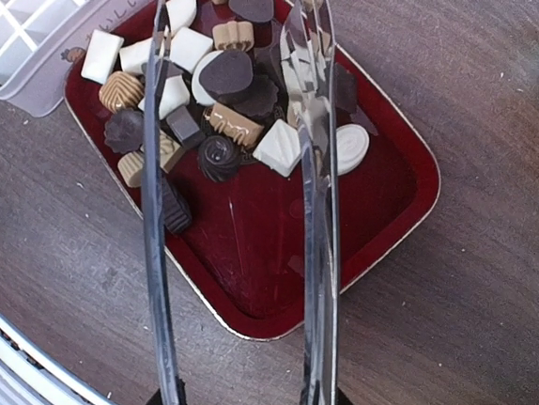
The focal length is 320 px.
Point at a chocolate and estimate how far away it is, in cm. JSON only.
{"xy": [221, 159], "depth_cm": 18.5}
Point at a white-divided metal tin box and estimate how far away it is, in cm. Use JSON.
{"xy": [24, 44], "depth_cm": 17.7}
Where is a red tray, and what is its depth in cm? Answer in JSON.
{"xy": [239, 254], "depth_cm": 20.0}
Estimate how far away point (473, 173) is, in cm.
19.2
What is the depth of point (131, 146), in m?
0.188
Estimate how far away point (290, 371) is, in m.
0.196
